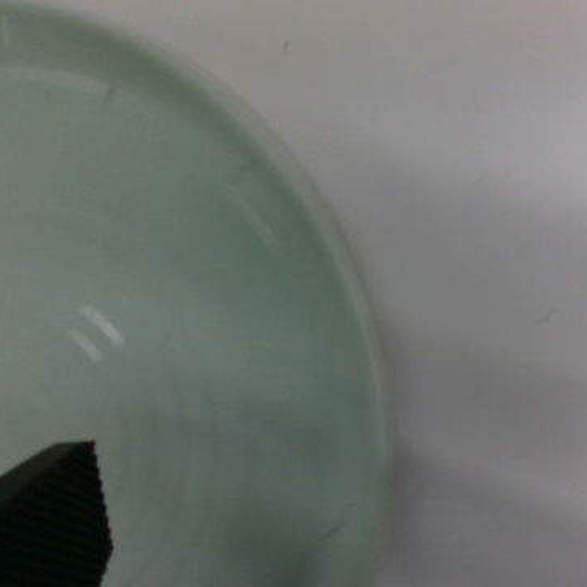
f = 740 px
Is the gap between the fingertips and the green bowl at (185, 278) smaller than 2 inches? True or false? False.
